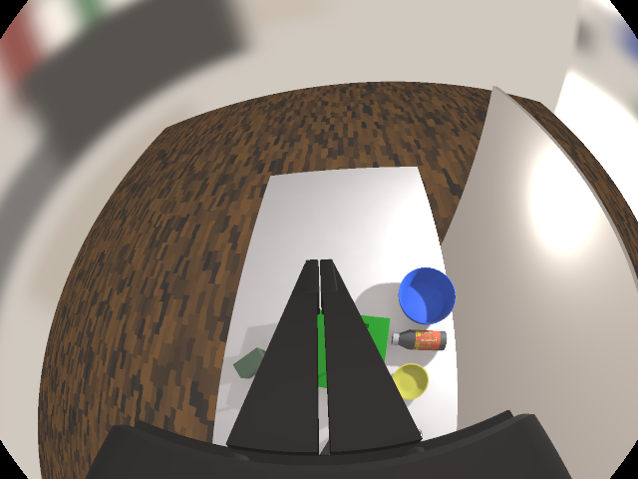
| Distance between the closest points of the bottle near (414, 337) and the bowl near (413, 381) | 1.2 inches |
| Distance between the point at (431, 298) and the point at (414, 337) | 4.9 inches |
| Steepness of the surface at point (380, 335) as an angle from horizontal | 0 deg |
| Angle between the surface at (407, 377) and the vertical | 88 deg |
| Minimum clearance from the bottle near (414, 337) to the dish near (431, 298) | 0.5 inches |
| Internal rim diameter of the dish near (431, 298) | 5.4 inches |
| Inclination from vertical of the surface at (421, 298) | 90 deg |
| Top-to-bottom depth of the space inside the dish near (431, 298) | 2.0 inches |
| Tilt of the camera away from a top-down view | 36 deg |
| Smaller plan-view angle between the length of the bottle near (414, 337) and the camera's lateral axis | 11 deg |
